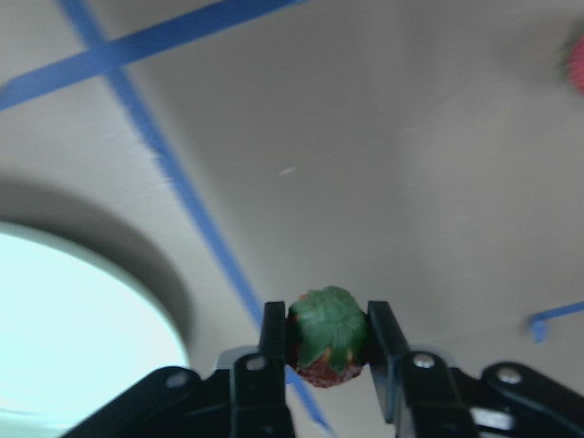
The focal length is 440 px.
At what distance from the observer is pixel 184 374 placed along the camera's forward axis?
107 mm

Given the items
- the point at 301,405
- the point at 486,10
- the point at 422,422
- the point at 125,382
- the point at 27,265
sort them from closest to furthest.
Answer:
1. the point at 422,422
2. the point at 486,10
3. the point at 27,265
4. the point at 125,382
5. the point at 301,405

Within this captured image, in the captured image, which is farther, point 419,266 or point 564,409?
point 419,266

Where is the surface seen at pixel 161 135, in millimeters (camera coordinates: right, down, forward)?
(-57, -36, 193)

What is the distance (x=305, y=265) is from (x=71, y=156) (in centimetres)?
12.8

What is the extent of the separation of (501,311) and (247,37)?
22.9 cm

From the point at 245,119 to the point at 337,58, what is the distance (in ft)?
0.152

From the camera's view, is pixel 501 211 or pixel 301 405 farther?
pixel 301 405

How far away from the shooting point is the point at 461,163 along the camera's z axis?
0.212 meters

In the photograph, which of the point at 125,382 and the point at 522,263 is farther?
the point at 125,382

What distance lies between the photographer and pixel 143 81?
179 millimetres

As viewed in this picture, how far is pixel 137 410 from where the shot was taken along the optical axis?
3.66 inches

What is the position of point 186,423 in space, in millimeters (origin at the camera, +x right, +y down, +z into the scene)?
(-24, 46, 100)

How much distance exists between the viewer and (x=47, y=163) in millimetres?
197

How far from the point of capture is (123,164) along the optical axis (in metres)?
0.200

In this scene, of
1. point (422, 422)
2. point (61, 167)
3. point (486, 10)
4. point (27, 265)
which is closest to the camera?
point (422, 422)

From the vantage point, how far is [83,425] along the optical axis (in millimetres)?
89

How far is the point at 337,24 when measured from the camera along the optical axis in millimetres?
170

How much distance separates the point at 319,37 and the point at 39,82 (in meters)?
0.113

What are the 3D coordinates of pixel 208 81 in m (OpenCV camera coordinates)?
(-0.034, -0.056, 0.181)

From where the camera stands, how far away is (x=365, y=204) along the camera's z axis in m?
0.223

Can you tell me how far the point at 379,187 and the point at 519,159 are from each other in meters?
0.069
